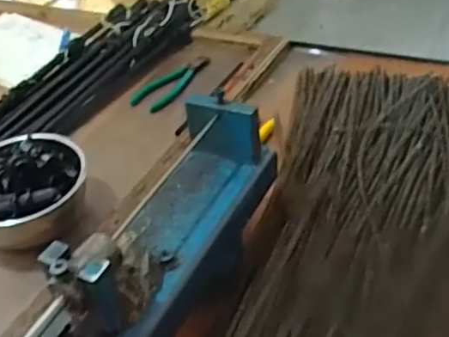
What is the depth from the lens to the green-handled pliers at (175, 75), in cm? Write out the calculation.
Edges: (132, 106), (206, 57)
True size parallel to the image plane: about 13.3 cm
Apparent size = sqrt((206 - 132)^2 + (106 - 57)^2) = 89 px
Focal length: about 590 px
Distance from the camera = focal length * true size / apparent size = 590 * 13.3 / 89 = 88.2 cm
